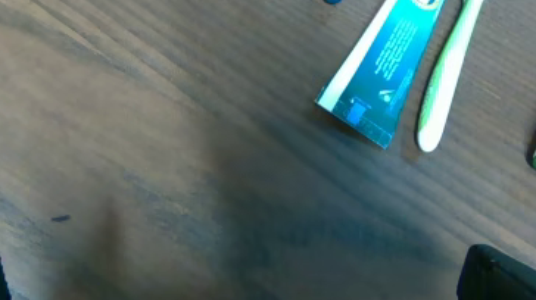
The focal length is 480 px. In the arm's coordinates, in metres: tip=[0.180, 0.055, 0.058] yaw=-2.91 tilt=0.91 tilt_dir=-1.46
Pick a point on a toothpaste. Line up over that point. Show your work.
Toothpaste: at (362, 96)
Spot straight below the gripper: (187, 296)
Gap right in the picture ≈ 0.066 m
Gap up in the picture ≈ 0.074 m
Picture right, in the arm's axes = (cos(yaw), sin(yaw)) = (cos(-2.91), sin(-2.91)) = (-0.973, -0.230)
Picture up, in the arm's axes = (-sin(yaw), cos(yaw)) = (0.230, -0.973)
Move = gap right · picture right + gap up · picture up = 0.066 · (-0.973, -0.230) + 0.074 · (0.230, -0.973) = (-0.047, -0.087) m
New position = tip + move = (0.180, 0.055) + (-0.047, -0.087) = (0.133, -0.032) m
Distance to move = √((-0.047)² + (-0.087)²) = 0.099 m
Lined up before moving (within 0.02 m)? 0.099 ≥ 0.02, so no
